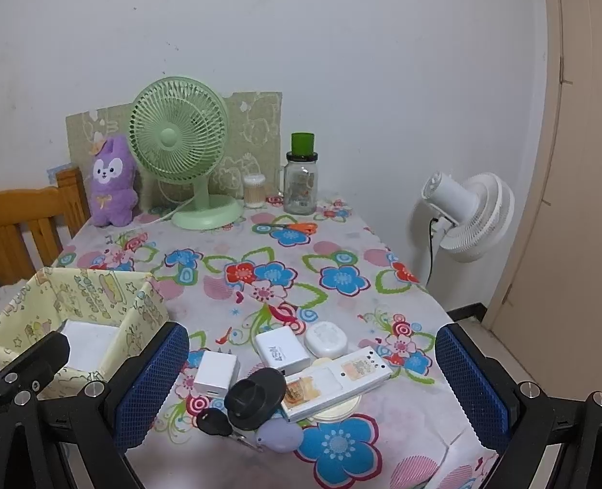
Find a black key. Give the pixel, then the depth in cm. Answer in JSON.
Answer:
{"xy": [214, 422], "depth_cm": 24.8}

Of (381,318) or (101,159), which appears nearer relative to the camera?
(381,318)

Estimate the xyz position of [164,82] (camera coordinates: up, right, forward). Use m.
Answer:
(0.292, -0.251, 0.441)

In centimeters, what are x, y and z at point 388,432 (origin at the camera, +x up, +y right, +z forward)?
(-18.7, 8.5, 24.2)

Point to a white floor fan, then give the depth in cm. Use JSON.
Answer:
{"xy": [468, 214], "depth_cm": 74.4}

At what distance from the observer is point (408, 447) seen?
22.4cm

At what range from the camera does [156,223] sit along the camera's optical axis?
2.113 feet

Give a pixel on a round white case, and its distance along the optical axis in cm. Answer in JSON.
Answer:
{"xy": [325, 339], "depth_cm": 33.7}

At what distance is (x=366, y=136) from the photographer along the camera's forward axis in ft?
2.560

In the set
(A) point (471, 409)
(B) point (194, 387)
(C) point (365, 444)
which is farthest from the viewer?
(B) point (194, 387)

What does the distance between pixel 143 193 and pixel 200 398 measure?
61.6 cm

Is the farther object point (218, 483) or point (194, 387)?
point (194, 387)

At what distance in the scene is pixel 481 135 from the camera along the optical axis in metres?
0.847

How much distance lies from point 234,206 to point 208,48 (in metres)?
0.403

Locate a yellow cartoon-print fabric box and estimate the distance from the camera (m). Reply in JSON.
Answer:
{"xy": [72, 291], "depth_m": 0.307}

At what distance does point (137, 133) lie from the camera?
0.487 meters

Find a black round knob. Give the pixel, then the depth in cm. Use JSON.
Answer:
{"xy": [255, 397], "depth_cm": 24.7}

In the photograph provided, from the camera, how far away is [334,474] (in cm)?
20.7

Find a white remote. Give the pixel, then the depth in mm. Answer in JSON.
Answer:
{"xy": [337, 385], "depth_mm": 267}

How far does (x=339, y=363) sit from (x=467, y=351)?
22.8cm

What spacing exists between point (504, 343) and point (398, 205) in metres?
0.968

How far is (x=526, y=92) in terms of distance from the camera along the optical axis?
0.787m

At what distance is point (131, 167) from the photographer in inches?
24.35
